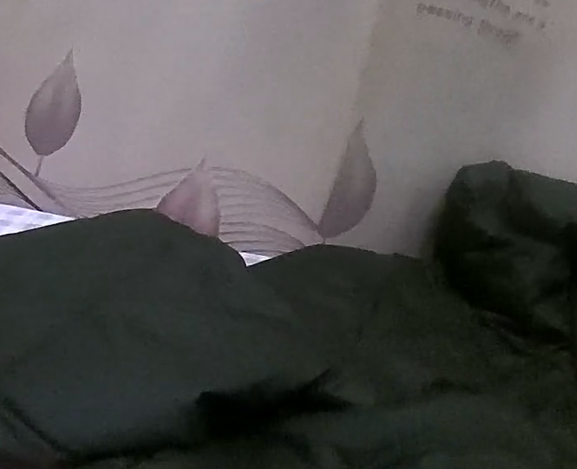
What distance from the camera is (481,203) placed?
41.5cm

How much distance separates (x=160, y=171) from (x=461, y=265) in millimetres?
250

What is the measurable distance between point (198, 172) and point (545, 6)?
304 mm

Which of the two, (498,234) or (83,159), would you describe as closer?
(498,234)

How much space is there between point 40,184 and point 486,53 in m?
0.38

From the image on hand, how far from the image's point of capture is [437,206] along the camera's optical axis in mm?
446

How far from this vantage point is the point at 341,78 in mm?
435

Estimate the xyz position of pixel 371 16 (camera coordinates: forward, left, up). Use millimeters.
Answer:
(424, -64, 160)

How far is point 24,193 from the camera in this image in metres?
0.51

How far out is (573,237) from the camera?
406 millimetres

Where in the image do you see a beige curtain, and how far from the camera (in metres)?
(200, 26), 0.455 metres

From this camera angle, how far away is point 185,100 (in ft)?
1.55

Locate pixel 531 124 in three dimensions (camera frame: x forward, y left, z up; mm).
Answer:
(423, -182, 85)

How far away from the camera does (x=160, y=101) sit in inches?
18.77

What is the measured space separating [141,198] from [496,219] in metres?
0.28

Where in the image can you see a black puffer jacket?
(118, 337)

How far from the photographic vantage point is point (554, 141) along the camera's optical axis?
426 mm
